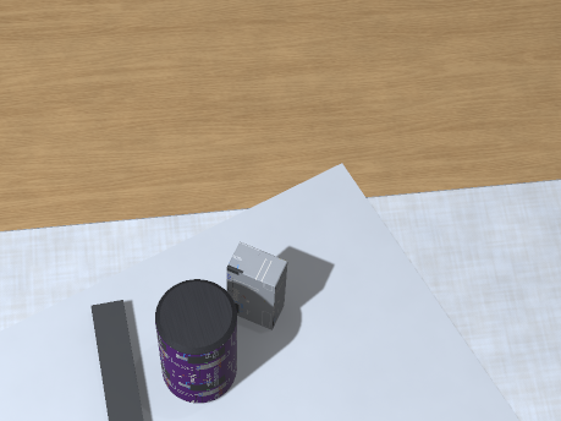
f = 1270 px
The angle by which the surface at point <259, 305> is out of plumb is 0 deg.
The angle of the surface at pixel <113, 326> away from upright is 90 deg.
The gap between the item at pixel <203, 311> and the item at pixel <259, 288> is 1.1 inches.
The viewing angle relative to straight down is 28 deg.
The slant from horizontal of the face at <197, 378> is 90 deg.
